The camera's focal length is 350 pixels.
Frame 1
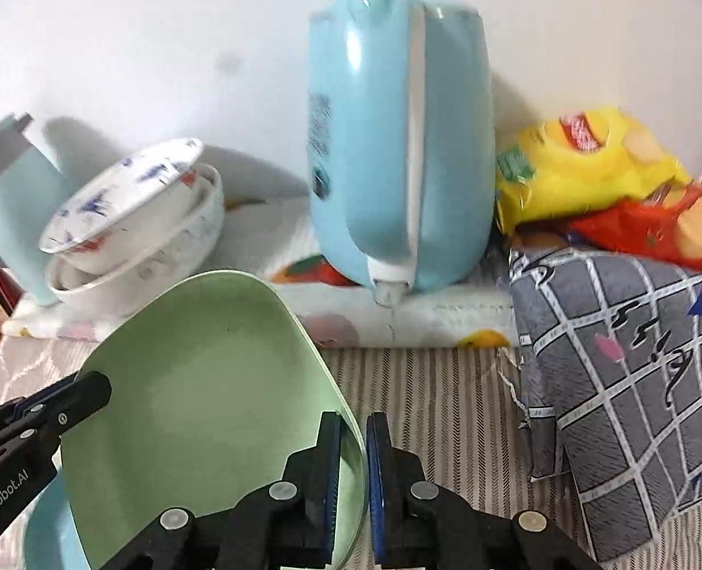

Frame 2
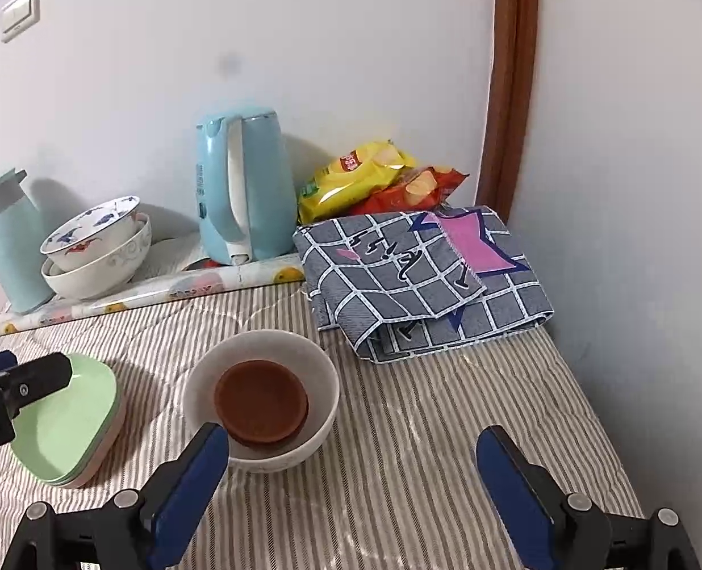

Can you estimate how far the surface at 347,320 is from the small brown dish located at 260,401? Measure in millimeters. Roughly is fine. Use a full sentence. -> The direct distance between the small brown dish located at 260,401 and the surface at 347,320 works out to 109 mm.
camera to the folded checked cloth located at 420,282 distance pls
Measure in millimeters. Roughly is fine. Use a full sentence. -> The distance from the camera to the folded checked cloth located at 420,282 is 383 mm.
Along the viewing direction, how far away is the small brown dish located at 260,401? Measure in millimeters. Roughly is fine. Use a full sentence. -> In this image, the depth of the small brown dish located at 260,401 is roughly 254 mm.
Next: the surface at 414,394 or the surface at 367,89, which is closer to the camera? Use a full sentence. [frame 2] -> Comparing how far the surface at 414,394 and the surface at 367,89 are from the camera, the nearer is the surface at 414,394.
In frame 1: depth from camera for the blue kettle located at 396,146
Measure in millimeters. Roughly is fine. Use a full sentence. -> The depth at the blue kettle located at 396,146 is 129 mm.
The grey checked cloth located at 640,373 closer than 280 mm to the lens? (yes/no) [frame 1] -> yes
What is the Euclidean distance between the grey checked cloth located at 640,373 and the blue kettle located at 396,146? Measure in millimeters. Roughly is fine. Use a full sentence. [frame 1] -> The segment joining the grey checked cloth located at 640,373 and the blue kettle located at 396,146 has a length of 190 mm.
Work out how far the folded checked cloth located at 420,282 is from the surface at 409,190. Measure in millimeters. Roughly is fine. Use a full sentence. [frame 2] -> Between the folded checked cloth located at 420,282 and the surface at 409,190, the distance is 133 mm.
